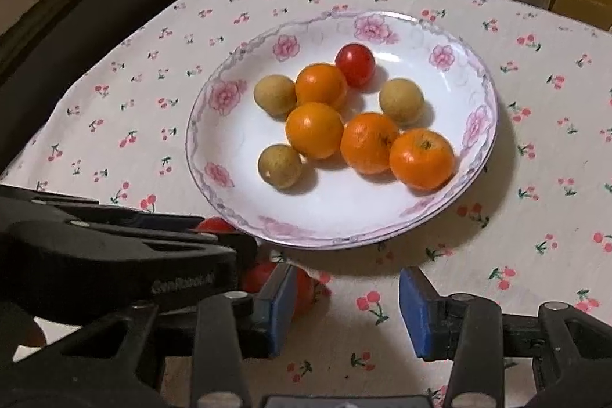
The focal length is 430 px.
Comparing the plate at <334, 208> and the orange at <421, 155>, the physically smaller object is the orange.
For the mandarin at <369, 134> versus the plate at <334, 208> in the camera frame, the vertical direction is up.
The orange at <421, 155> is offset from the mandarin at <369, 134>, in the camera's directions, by 1.0 inches to the right, 0.5 inches down and 0.6 inches back.
